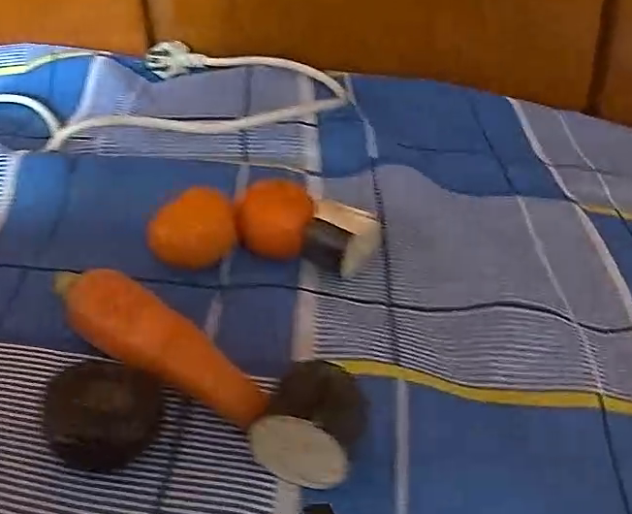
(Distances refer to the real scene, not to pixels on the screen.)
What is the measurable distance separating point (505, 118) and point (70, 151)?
1.004ft

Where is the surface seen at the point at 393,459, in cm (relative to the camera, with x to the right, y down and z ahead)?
(2.9, 6.8, 19.8)

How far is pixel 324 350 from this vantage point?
9.36 inches

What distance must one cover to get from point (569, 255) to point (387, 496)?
0.185 meters

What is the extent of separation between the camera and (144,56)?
18.48 inches

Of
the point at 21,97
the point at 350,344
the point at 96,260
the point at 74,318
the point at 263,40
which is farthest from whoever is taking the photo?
the point at 263,40

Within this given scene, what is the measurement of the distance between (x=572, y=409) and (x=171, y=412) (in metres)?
0.160

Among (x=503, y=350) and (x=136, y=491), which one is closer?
(x=136, y=491)

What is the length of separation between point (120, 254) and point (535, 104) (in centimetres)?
35.4

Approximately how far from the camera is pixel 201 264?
0.873ft

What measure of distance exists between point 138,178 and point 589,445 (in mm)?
259

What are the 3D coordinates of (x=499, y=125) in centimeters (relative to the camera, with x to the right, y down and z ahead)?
(13.8, -9.7, 41.9)

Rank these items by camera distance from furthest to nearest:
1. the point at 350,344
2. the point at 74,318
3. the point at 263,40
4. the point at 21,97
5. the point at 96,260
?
the point at 263,40 > the point at 21,97 > the point at 96,260 > the point at 350,344 > the point at 74,318

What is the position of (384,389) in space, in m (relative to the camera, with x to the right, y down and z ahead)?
(0.027, 0.049, 0.223)

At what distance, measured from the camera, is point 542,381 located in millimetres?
234

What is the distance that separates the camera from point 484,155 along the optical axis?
0.382 m

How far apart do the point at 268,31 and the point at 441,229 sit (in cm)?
24.7

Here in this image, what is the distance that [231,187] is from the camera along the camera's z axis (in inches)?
12.63

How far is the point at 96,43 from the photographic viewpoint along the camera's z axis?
1.513 feet

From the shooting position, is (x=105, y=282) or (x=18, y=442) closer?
(x=18, y=442)

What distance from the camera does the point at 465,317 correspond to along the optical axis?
260mm

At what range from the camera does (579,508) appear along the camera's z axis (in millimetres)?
186

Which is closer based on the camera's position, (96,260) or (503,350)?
(503,350)
